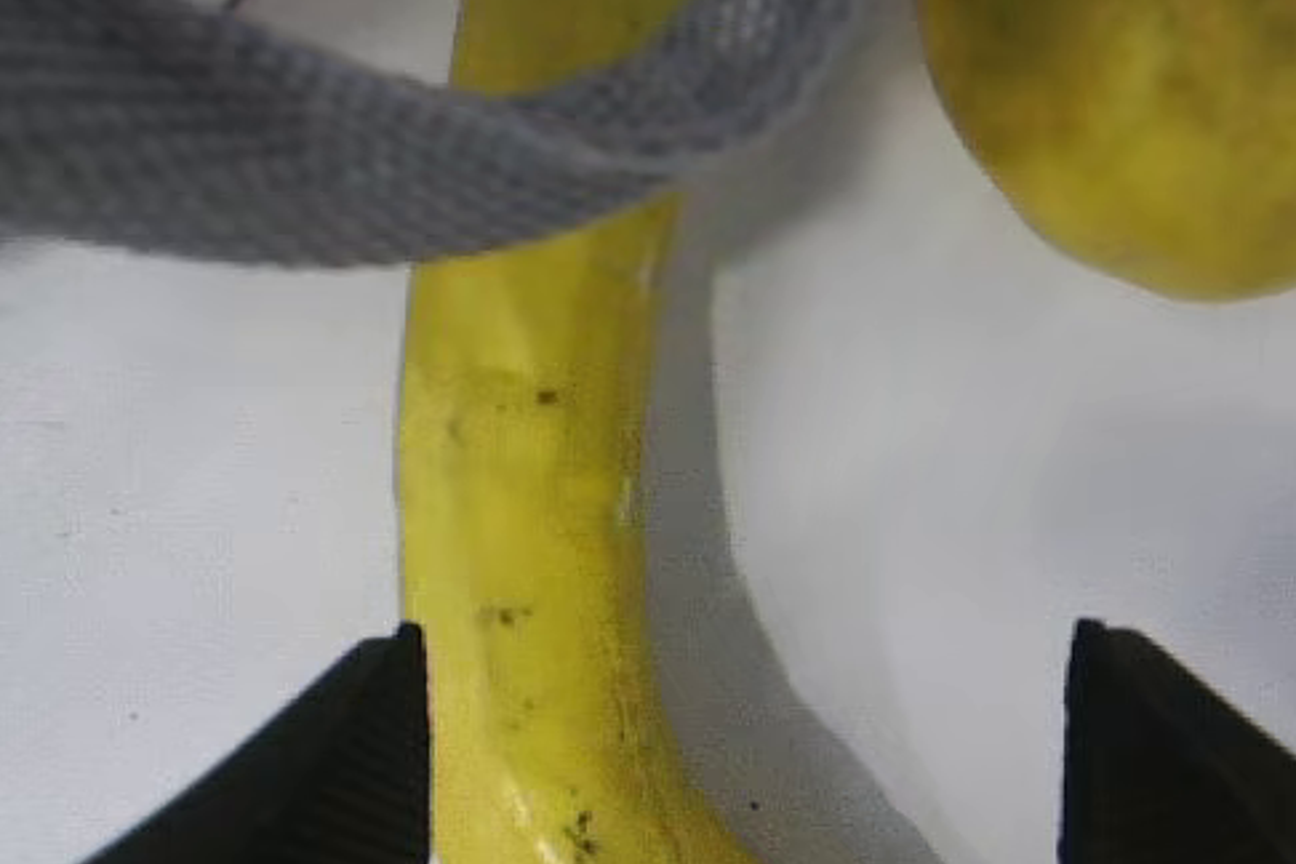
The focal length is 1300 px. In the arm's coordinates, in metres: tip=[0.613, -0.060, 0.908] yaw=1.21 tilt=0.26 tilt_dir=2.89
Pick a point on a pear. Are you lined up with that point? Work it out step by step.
Pear: pixel (1228, 68)
Where the gripper would land: (745, 500)
Gap right in the picture ≈ 0.054 m
Gap up in the picture ≈ 0.062 m
Picture right, in the arm's axes = (cos(yaw), sin(yaw)) = (cos(1.21), sin(1.21)) = (0.353, 0.936)
Picture up, in the arm's axes = (-sin(yaw), cos(yaw)) = (-0.936, 0.353)
Move = gap right × picture right + gap up × picture up = 0.054 × (0.353, 0.936) + 0.062 × (-0.936, 0.353) = (-0.039, 0.072) m
Target = tip + move = (0.613, -0.060) + (-0.039, 0.072) = (0.574, 0.012) m
Distance to move = √((-0.039)² + 0.072²) = 0.082 m
Lined up (within 0.02 m)? 0.082 ≥ 0.02, so no
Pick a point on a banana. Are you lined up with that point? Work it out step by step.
Banana: pixel (548, 625)
Where the gripper would land: (745, 500)
Gap right in the picture ≈ -0.027 m
Gap up in the picture ≈ -0.010 m
Picture right, in the arm's axes = (cos(yaw), sin(yaw)) = (cos(1.21), sin(1.21)) = (0.353, 0.936)
Picture up, in the arm's axes = (-sin(yaw), cos(yaw)) = (-0.936, 0.353)
Move = gap right × picture right + gap up × picture up = -0.027 × (0.353, 0.936) + (-0.010) × (-0.936, 0.353) = (0.000, -0.029) m
Target = tip + move = (0.613, -0.060) + (0.000, -0.029) = (0.613, -0.089) m
Distance to move = √(0.000² + (-0.029)²) = 0.029 m
Lined up (within 0.02 m)? 0.029 ≥ 0.02, so no
